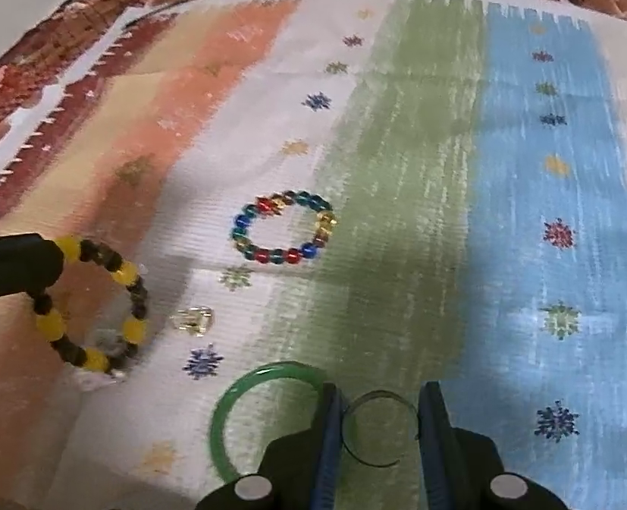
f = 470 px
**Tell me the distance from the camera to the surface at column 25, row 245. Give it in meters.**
0.158 metres

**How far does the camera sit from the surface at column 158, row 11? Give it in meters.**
0.607 metres

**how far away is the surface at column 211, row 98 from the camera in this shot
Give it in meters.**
0.413 metres

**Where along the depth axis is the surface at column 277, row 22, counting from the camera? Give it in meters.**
0.496 metres

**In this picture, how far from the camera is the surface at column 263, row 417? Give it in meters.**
0.225 metres

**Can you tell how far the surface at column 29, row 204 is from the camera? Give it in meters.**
0.381 metres

